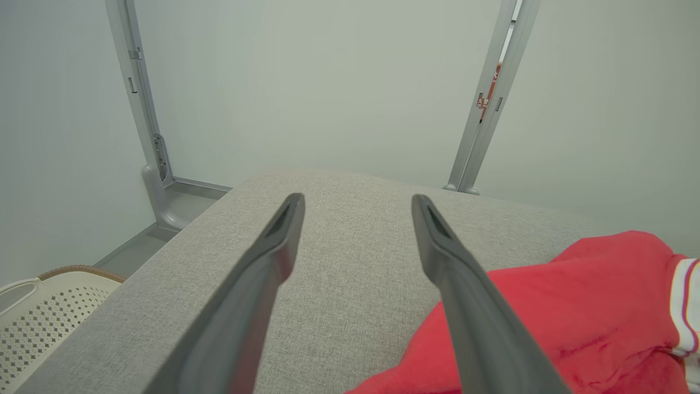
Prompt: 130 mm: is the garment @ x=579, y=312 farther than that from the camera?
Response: yes

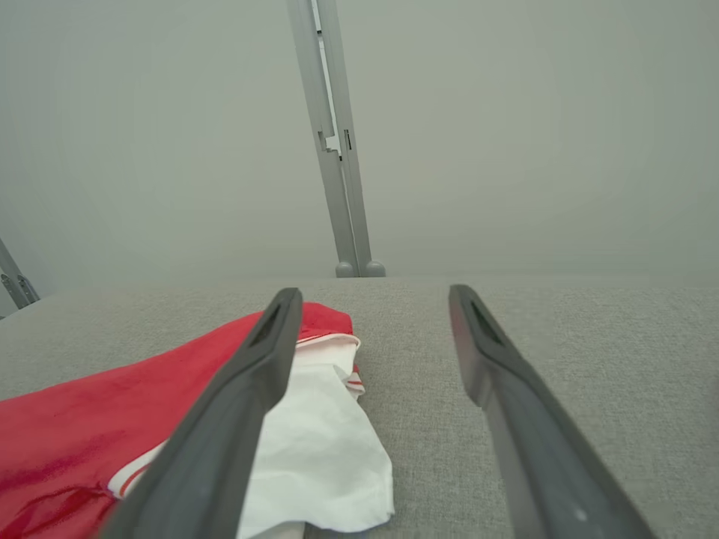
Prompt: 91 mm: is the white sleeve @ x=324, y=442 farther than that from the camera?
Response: yes

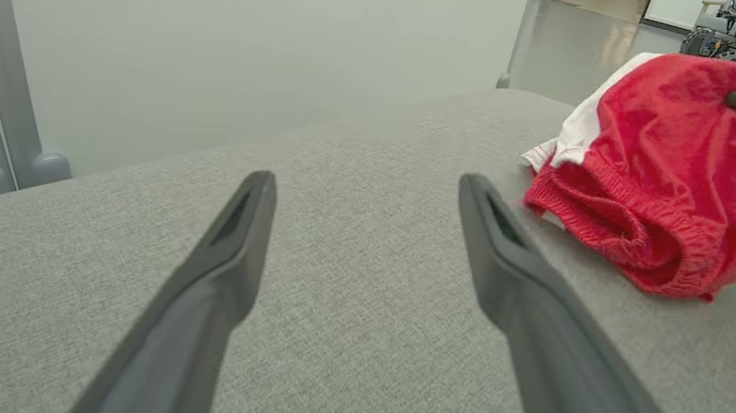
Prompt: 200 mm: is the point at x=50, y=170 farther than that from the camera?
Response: yes

